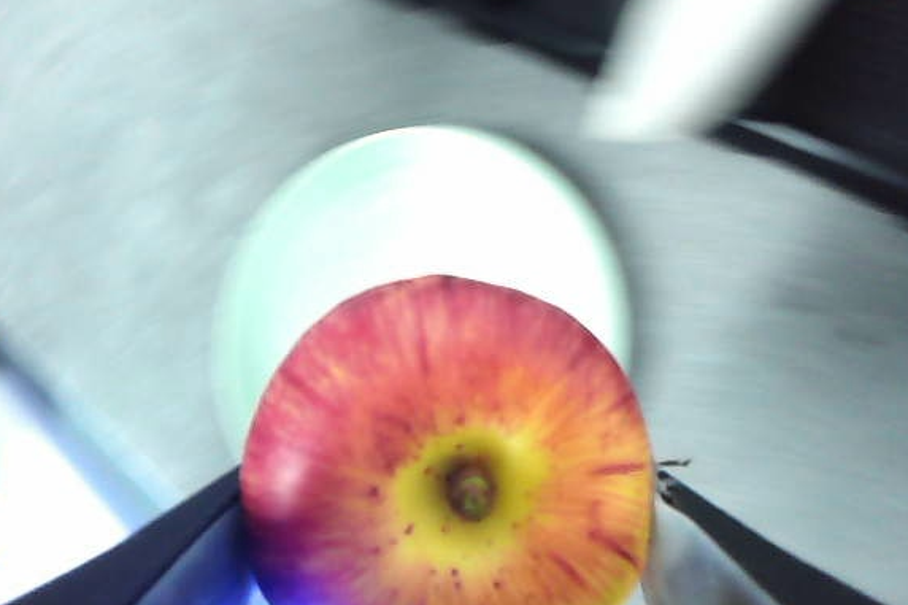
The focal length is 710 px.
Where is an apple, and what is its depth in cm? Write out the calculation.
Pixel: (448, 477)
Edges: (242, 483), (653, 483)
Apparent span = 653 − 242 = 411 px
Real span ≈ 6.9 cm
Depth = focal length × real span ÷ apparent span = 710 × 6.9 ÷ 411 = 11.9 cm
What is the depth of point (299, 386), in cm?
11.9
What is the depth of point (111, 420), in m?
0.42
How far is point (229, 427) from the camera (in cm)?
39.1
